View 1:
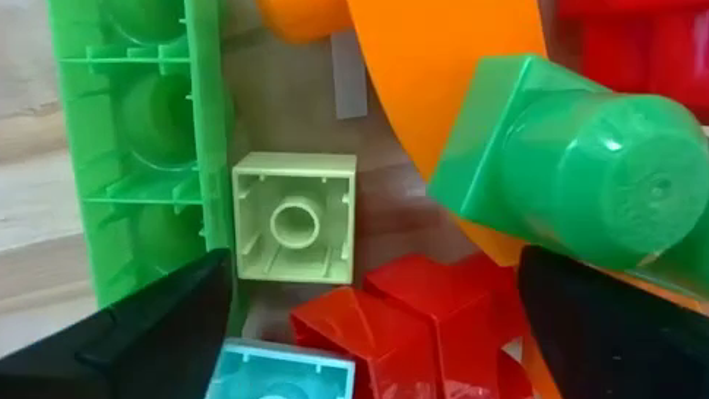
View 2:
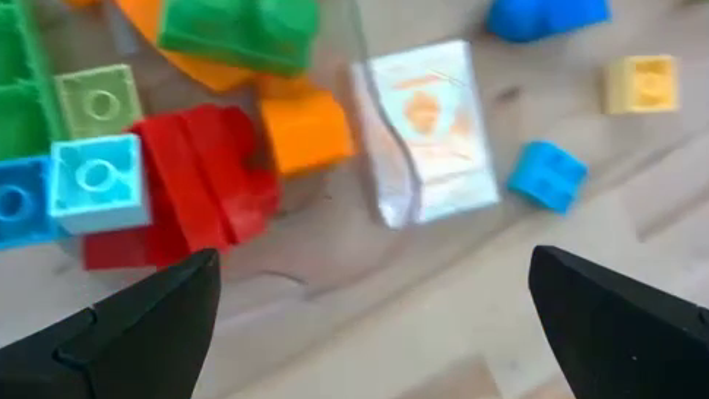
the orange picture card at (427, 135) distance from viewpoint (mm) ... 255
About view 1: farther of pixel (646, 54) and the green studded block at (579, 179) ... pixel (646, 54)
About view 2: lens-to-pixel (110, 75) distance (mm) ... 208
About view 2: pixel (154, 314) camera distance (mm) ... 75
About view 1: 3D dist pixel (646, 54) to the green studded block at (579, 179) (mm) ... 42
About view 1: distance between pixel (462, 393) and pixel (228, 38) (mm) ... 115
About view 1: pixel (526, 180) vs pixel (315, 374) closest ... pixel (526, 180)
